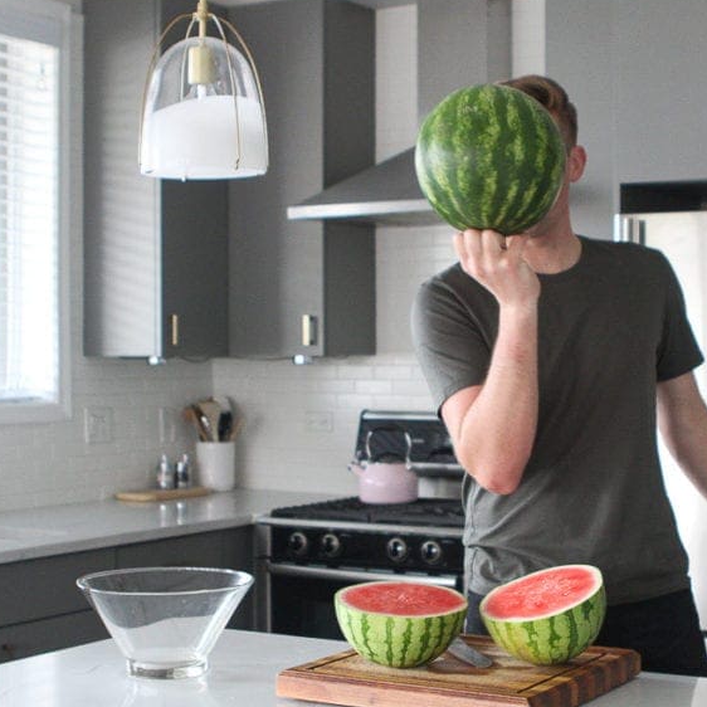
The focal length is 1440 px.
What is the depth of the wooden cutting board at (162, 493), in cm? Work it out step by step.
Edges: (114, 498), (211, 493)
Physical size ≈ 32.4 cm
Size in pixels = √((211 − 114)² + (498 − 493)²) = 97 px
Depth = focal length × physical size ÷ size in pixels = 1440 × 32.4 ÷ 97 = 481.0 cm
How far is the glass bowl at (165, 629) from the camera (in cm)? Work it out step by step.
Edges: (77, 583), (253, 583)
Physical size ≈ 23.8 cm
Size in pixels = 253 − 77 = 176 px
Depth = focal length × physical size ÷ size in pixels = 1440 × 23.8 ÷ 176 = 194.7 cm
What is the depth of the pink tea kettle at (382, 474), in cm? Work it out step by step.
Edges: (370, 432), (370, 504)
Physical size ≈ 23.3 cm
Size in pixels = 504 − 432 = 72 px
Depth = focal length × physical size ÷ size in pixels = 1440 × 23.3 ÷ 72 = 466.0 cm
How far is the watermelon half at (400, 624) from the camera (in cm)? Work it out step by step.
Edges: (335, 614), (466, 614)
Physical size ≈ 16.7 cm
Size in pixels = 466 − 335 = 131 px
Depth = focal length × physical size ÷ size in pixels = 1440 × 16.7 ÷ 131 = 183.6 cm
